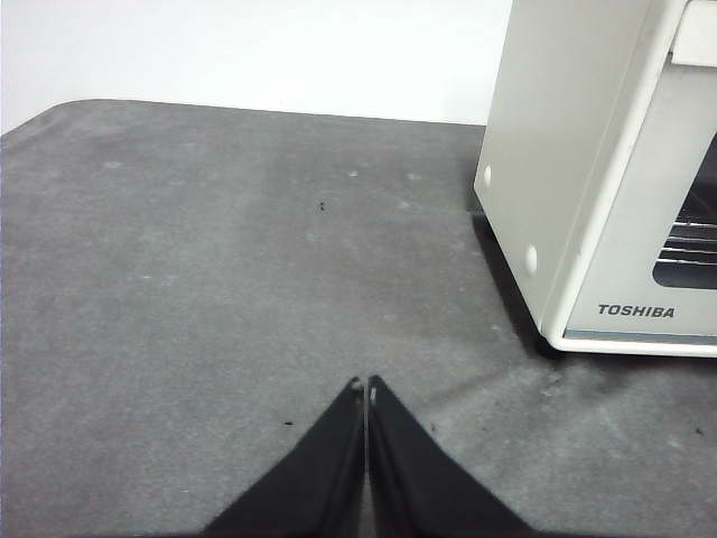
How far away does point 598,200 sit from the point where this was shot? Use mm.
230 millimeters

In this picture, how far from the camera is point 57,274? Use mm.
344 millimeters

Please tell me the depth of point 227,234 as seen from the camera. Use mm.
404 millimeters

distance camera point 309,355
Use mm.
295 millimeters

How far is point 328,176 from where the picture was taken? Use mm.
518 millimeters

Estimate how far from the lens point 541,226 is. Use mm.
288 millimeters

